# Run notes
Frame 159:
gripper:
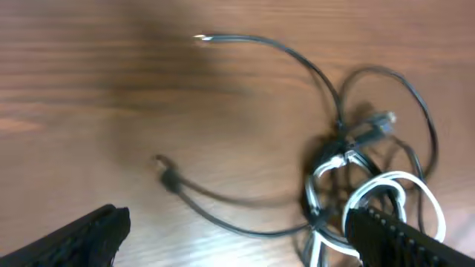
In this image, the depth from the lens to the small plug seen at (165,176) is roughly 8.4 inches.
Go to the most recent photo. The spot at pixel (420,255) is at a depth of 2.4 inches.
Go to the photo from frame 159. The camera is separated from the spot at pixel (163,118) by 8.6 inches.
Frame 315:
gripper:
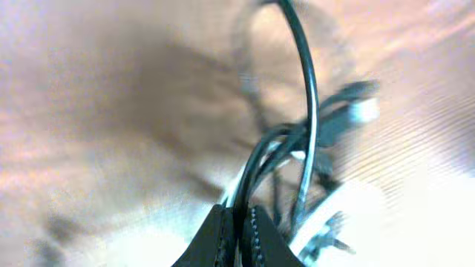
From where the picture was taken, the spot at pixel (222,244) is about 2.8 inches away.
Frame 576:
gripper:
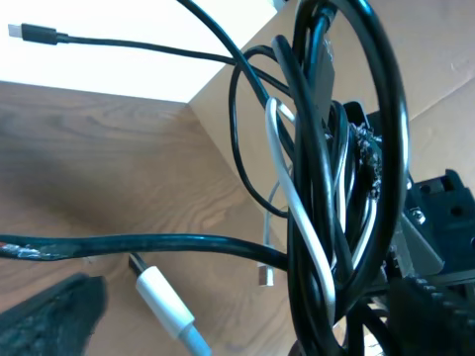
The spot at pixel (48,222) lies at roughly 16.6 inches from the camera.
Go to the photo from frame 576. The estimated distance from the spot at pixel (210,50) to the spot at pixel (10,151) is 19.6 inches.
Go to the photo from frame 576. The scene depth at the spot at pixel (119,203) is 21.1 inches.
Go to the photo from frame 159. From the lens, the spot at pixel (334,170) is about 10.1 inches away.
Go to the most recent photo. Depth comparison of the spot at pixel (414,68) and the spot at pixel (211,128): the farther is the spot at pixel (211,128).
